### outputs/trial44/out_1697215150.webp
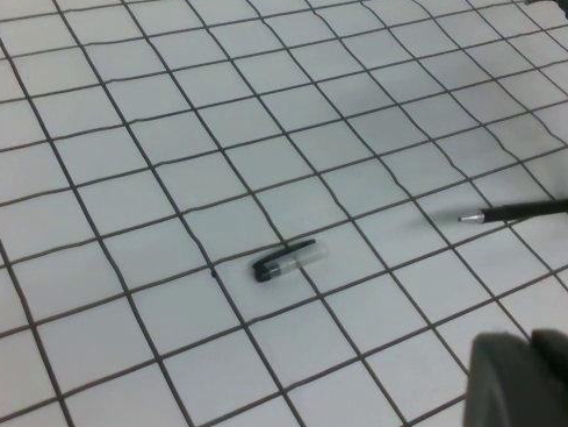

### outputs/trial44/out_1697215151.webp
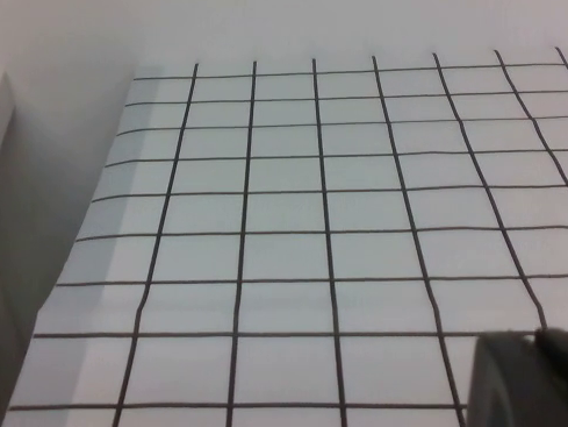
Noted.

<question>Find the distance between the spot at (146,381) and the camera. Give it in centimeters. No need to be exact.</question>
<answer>32 centimeters</answer>
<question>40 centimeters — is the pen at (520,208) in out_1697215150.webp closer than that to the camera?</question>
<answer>no</answer>
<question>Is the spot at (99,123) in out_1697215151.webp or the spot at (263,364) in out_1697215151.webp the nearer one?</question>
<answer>the spot at (263,364) in out_1697215151.webp</answer>
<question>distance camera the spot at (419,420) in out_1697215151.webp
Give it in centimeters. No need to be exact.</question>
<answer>31 centimeters</answer>
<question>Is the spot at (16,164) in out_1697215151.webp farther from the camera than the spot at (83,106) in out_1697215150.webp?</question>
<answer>yes</answer>
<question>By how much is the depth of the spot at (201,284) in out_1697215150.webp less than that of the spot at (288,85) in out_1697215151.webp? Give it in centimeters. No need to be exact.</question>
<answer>16 centimeters</answer>
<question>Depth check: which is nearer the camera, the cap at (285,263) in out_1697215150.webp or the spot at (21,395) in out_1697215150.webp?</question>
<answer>the spot at (21,395) in out_1697215150.webp</answer>
